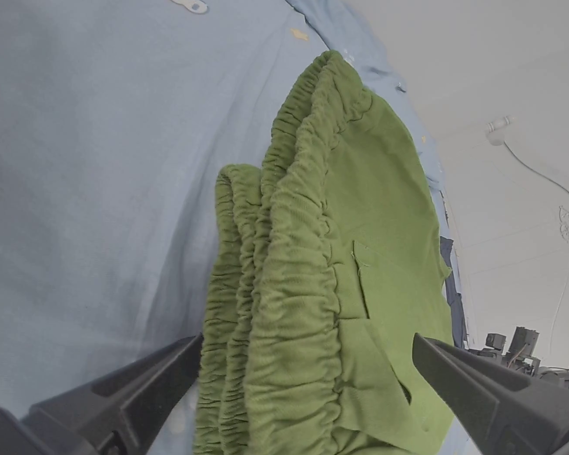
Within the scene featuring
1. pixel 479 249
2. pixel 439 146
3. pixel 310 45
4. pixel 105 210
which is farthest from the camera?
pixel 439 146

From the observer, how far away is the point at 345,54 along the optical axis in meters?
0.373

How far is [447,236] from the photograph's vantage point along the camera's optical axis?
30.64 inches

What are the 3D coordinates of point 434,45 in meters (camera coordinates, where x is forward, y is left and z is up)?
(1.001, -0.926, 1.184)

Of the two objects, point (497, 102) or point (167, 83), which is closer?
point (167, 83)

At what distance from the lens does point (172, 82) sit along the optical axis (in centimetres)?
10.2

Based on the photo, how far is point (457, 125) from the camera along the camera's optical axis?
110.3cm

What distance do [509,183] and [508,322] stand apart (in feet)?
2.134

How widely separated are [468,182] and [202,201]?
1.300 m

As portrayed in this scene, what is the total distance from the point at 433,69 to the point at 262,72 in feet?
5.604

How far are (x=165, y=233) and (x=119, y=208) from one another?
0.019m

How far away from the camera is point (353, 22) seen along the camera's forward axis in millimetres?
372

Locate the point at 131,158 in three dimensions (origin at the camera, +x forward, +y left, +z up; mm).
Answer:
(80, 61, 27)

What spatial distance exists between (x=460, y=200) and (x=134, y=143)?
1271 mm

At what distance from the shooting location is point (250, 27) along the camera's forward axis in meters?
0.176

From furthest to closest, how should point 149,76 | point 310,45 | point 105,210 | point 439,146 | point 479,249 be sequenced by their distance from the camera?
point 439,146 > point 479,249 > point 310,45 > point 149,76 > point 105,210

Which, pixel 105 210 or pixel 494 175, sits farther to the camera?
pixel 494 175

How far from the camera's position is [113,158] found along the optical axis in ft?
0.244

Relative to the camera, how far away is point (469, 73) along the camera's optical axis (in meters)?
1.078

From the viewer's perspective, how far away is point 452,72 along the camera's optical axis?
1117mm

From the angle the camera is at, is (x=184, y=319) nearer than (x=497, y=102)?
Yes

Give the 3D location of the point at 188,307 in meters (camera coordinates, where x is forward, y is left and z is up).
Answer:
(0.080, 0.037, -0.030)
